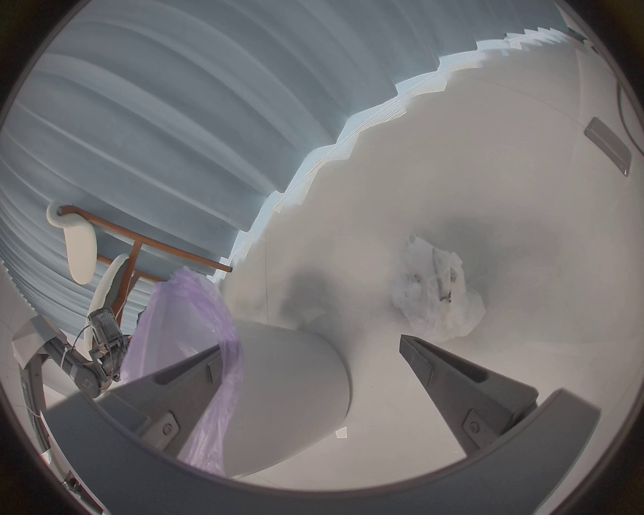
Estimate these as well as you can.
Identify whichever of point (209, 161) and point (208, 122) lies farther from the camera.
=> point (209, 161)
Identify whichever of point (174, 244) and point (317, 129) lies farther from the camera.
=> point (174, 244)
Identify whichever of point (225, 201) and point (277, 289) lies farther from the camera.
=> point (225, 201)
